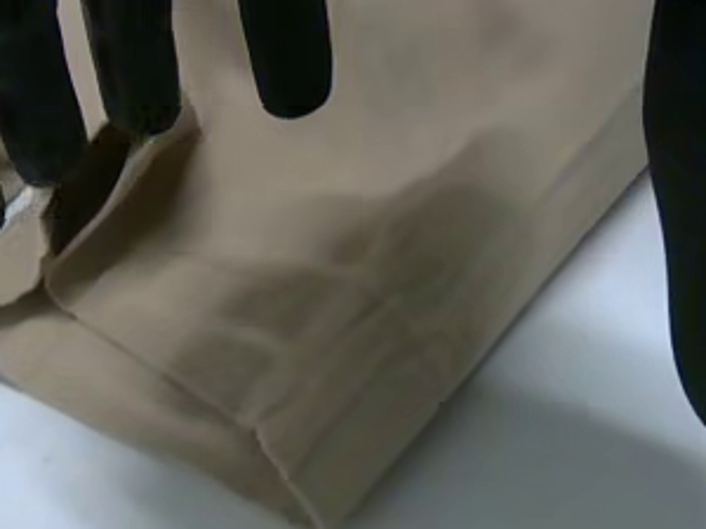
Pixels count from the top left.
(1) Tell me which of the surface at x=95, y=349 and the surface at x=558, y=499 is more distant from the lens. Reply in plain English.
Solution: As for the surface at x=95, y=349 and the surface at x=558, y=499, the farther away is the surface at x=95, y=349.
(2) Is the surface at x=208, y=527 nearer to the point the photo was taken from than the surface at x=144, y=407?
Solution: yes
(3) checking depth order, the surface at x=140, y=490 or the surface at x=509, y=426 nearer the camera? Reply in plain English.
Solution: Of the surface at x=140, y=490 and the surface at x=509, y=426, the one in front from the camera's view is the surface at x=509, y=426.
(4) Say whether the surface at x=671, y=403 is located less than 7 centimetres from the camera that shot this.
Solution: no
